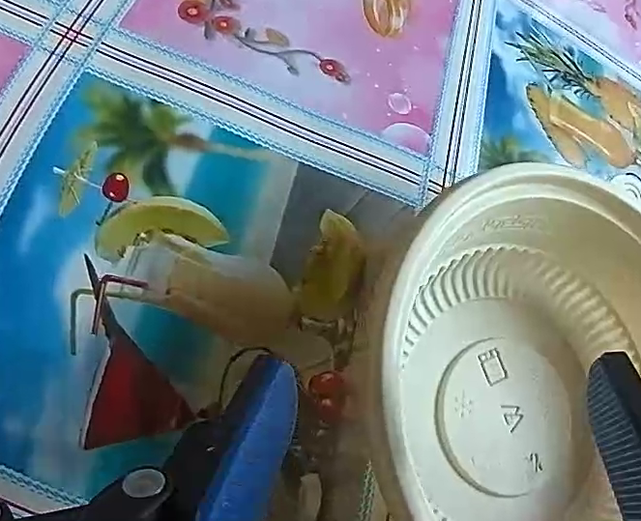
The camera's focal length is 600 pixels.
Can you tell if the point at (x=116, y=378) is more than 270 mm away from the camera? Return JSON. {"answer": false}
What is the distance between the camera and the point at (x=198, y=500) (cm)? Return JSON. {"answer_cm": 8.3}
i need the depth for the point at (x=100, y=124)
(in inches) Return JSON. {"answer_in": 7.1}
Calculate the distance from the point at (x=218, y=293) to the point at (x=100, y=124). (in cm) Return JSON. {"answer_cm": 6.7}
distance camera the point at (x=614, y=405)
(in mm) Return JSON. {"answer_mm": 96}
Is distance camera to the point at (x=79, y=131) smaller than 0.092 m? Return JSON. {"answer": false}
